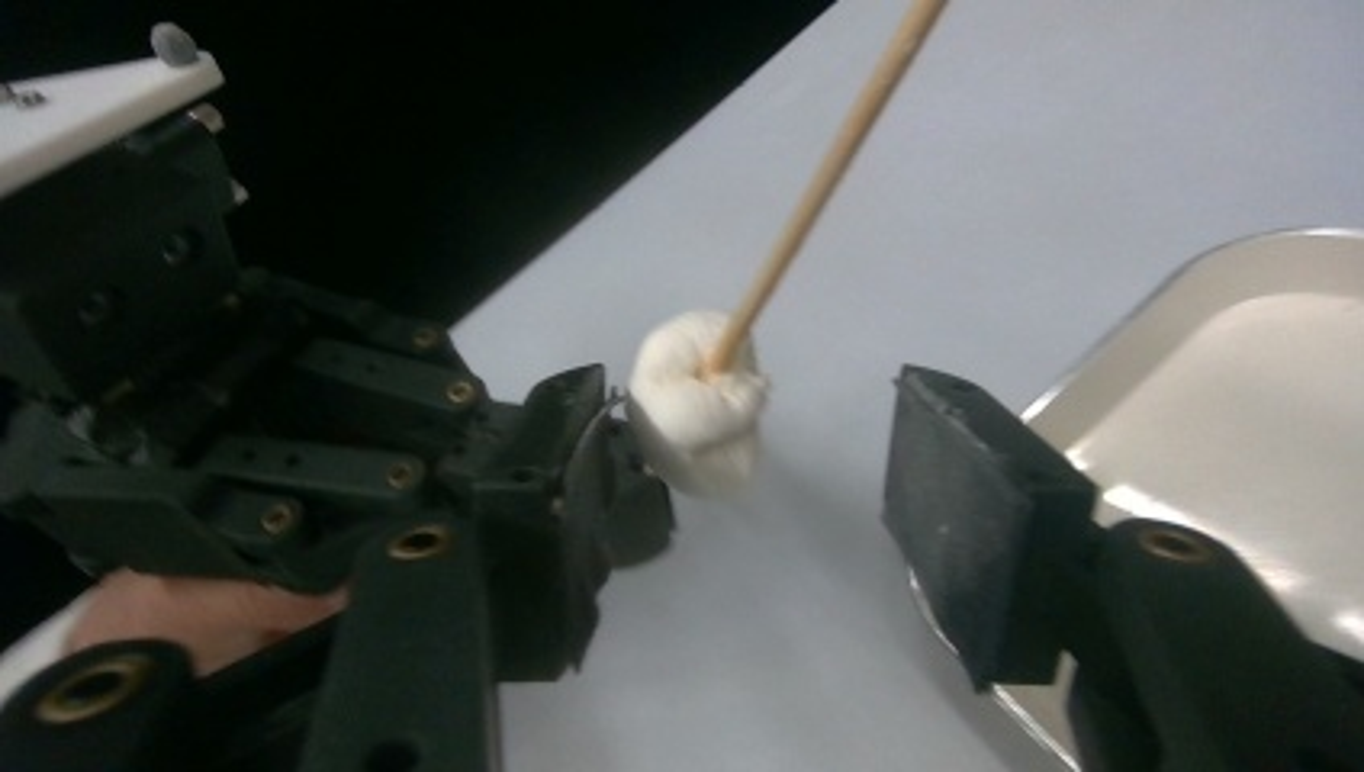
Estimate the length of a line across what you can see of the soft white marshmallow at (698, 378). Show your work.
Real span ≈ 2.8 cm
Opposite edges: (698, 313), (698, 493)
Span in pixels = 493 − 313 = 180 px
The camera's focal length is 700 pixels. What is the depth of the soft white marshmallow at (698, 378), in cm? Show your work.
Distance from the camera = focal length × real span ÷ span in pixels = 700 × 2.8 ÷ 180 = 10.9 cm
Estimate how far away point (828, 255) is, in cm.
30.9
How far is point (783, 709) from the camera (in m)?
0.198
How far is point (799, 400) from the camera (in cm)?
26.6
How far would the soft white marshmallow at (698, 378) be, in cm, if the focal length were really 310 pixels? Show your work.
Distance from the camera = focal length × real span ÷ span in pixels = 310 × 2.8 ÷ 180 = 4.8 cm
